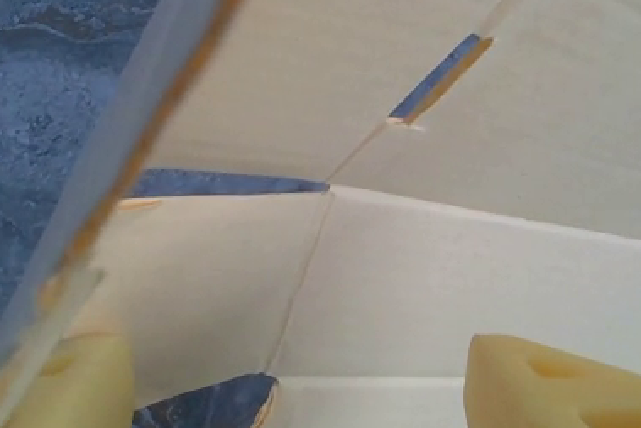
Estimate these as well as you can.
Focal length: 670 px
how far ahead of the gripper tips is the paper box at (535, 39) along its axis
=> 19 millimetres
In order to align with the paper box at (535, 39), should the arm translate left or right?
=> right
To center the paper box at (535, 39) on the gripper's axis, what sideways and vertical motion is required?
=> right: 33 millimetres / up: 42 millimetres
